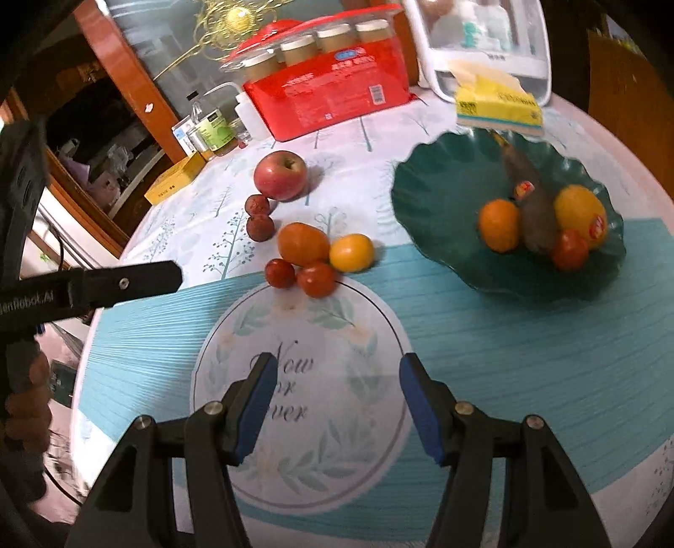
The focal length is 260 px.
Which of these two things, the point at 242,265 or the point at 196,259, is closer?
the point at 242,265

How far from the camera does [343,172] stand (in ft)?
1.005

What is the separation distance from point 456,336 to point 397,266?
0.247 ft

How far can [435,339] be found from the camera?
166mm

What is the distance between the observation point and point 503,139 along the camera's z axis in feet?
0.610

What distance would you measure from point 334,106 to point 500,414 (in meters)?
0.491

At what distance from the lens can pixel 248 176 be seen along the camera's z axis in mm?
401

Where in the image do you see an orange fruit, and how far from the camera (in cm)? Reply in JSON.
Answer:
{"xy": [303, 243], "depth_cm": 20.5}

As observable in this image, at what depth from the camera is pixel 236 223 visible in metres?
0.327

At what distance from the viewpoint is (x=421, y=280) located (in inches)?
7.60

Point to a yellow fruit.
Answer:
(579,211)

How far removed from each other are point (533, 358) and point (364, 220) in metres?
0.193

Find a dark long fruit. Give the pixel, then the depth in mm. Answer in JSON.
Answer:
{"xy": [535, 219], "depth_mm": 135}

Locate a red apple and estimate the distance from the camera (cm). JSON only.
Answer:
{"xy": [280, 175], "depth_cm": 26.8}

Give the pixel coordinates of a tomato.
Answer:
(570, 250)

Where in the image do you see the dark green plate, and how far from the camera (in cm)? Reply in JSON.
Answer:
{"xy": [442, 190], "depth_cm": 22.9}

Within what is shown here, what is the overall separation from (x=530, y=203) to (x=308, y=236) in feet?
0.596

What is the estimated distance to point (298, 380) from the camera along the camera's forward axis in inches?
7.18

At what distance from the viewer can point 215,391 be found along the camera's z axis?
0.199 m

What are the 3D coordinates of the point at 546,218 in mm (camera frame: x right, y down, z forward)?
(148, -51, 133)

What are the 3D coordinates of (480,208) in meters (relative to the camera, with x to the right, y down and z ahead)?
(0.131, -0.075, 0.202)

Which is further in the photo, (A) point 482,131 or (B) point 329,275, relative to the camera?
(A) point 482,131
